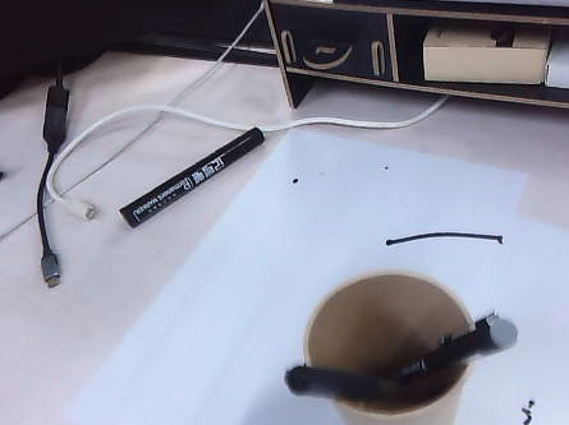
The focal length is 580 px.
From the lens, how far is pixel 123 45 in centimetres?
69.4

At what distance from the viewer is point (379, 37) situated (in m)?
0.448

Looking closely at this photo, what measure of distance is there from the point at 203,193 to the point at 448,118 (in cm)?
21.7

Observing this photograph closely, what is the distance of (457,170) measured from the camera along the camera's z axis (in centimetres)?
44.7

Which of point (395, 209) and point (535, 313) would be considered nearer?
point (535, 313)

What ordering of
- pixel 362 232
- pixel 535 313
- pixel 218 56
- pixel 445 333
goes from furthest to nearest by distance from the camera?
pixel 218 56 > pixel 362 232 > pixel 535 313 > pixel 445 333

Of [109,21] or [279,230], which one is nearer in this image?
[279,230]

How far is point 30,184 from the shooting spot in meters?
0.553

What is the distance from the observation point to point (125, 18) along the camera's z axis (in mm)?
588

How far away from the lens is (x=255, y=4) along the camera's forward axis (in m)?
0.703

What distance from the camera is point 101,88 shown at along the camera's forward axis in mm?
649

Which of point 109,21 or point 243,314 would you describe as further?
point 109,21

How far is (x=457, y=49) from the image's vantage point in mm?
433

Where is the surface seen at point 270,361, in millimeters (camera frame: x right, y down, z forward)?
(-9, 95, 368)

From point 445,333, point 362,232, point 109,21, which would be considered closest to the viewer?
point 445,333

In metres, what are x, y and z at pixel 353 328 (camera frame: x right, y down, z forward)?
(0.035, 0.059, 0.294)

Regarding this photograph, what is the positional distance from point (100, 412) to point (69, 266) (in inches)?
5.46

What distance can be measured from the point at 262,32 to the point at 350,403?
1.629 ft

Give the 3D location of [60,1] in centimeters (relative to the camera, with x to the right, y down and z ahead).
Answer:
(-21.0, -19.9, 56.6)

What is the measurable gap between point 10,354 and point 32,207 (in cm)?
15.5

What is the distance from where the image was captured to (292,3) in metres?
0.462

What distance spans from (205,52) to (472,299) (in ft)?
1.371

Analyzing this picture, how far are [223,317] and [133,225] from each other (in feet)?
0.420
